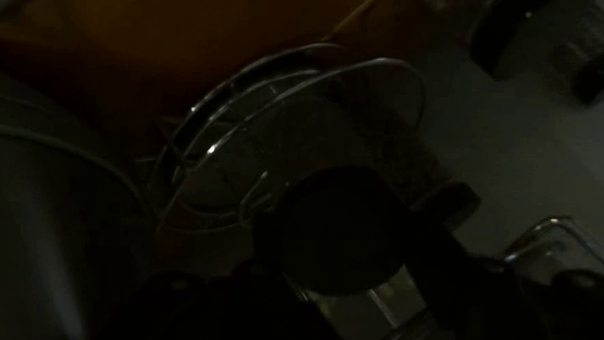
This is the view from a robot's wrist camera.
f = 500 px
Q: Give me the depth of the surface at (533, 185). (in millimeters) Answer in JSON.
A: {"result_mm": 324}
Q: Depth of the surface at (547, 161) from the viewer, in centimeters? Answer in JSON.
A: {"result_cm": 32.4}
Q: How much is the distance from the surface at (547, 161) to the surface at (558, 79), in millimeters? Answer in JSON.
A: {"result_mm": 50}
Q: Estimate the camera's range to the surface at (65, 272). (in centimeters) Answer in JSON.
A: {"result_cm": 14.0}
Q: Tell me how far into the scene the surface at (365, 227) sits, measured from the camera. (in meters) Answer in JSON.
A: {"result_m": 0.168}
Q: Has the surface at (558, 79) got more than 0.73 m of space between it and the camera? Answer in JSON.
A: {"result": false}
